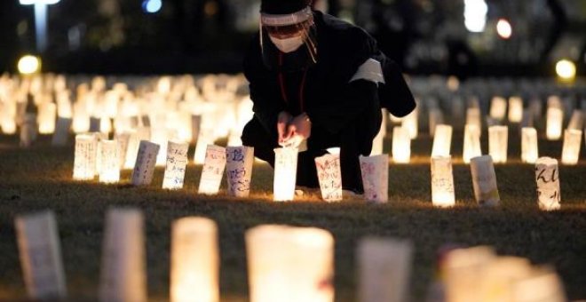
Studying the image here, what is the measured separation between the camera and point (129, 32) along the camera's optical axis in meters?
70.8

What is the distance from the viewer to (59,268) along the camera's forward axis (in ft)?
28.8

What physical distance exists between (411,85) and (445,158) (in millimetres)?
26477

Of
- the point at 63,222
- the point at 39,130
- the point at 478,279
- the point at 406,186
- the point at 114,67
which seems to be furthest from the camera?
the point at 114,67

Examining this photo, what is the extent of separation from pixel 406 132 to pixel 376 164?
5.78m

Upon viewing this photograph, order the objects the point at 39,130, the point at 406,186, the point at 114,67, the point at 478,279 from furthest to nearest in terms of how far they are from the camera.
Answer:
the point at 114,67, the point at 39,130, the point at 406,186, the point at 478,279

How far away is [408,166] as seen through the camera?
61.1ft

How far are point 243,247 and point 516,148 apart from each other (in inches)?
427

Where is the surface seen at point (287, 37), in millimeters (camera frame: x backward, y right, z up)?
(-14263, -34, 673)

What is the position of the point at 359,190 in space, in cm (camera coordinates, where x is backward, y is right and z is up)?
(-1493, 41, -25)

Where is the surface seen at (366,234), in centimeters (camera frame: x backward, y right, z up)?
(-1198, 37, -42)

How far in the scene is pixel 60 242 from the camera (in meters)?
11.5

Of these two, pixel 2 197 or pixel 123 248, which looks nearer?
pixel 123 248

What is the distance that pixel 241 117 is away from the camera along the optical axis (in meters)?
24.6

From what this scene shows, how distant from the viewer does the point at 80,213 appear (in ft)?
42.8

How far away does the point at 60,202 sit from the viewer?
45.8 ft

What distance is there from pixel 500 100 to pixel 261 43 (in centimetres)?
1522

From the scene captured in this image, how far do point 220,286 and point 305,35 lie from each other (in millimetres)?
4870

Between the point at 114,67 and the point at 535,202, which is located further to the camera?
the point at 114,67

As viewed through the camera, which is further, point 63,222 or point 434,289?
point 63,222

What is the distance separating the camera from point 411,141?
2332 centimetres

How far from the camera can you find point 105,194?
47.7 ft

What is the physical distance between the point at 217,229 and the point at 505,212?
6.64 ft
